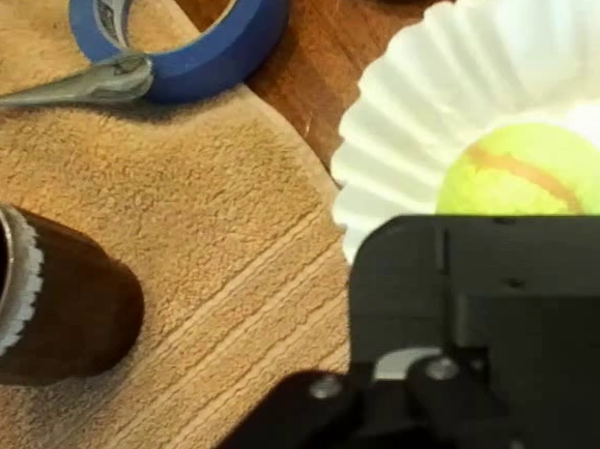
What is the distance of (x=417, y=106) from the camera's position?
0.898ft

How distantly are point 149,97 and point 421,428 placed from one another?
0.30m

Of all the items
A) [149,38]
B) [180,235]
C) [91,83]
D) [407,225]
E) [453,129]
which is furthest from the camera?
[149,38]

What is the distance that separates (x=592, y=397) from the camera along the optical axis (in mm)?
129

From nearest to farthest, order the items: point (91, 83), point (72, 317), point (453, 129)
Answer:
point (453, 129)
point (72, 317)
point (91, 83)

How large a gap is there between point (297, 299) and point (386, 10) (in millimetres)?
144

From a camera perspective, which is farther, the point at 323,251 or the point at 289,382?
the point at 323,251

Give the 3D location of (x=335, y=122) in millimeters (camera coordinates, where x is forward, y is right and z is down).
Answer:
(360, 17, -48)

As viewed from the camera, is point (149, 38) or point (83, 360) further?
point (149, 38)

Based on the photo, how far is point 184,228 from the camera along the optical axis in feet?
1.19

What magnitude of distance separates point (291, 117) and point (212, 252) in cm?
7.5

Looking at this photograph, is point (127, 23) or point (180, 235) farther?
point (127, 23)

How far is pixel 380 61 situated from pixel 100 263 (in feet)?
0.49

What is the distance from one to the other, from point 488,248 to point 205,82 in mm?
251

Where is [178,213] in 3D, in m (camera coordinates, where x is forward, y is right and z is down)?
(0.366, -0.054, -0.005)

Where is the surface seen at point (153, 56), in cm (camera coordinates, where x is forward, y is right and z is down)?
(37.7, -6.7, -7.9)

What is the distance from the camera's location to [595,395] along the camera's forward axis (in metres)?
0.13

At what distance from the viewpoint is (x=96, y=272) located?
0.34 meters

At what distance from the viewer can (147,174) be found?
0.38 meters

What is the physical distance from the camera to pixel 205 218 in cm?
35.9

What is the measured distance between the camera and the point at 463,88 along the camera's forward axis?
0.27 m

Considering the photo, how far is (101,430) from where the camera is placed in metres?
0.36

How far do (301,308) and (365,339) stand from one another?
0.591 ft
